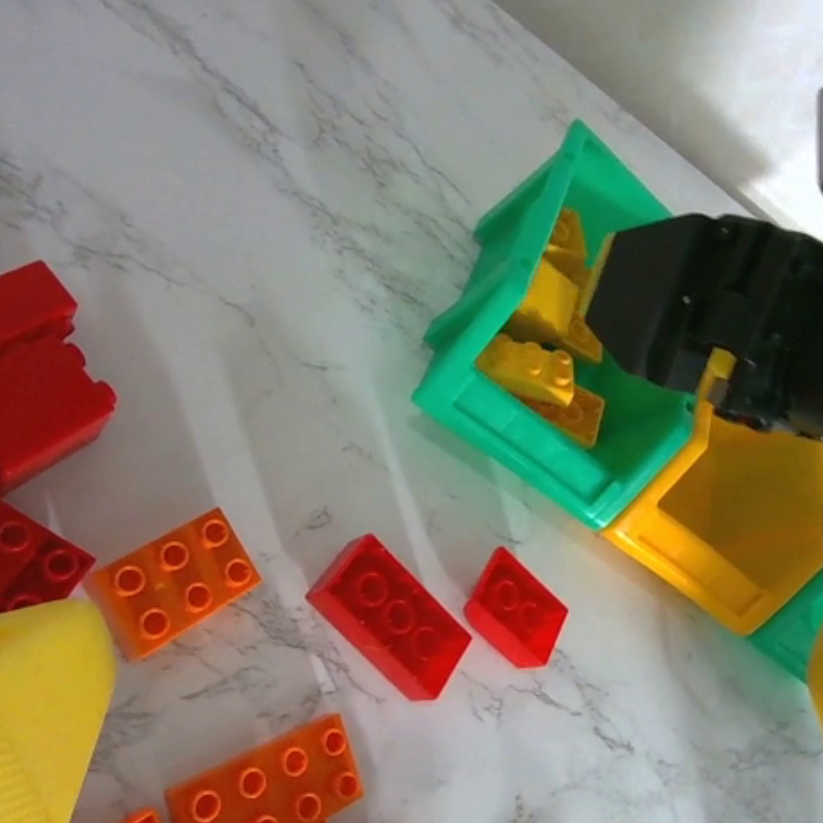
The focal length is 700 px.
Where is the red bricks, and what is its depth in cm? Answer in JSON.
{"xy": [391, 615], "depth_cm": 27.8}
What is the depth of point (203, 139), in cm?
32.3
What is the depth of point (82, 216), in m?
0.277
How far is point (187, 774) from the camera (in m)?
0.234
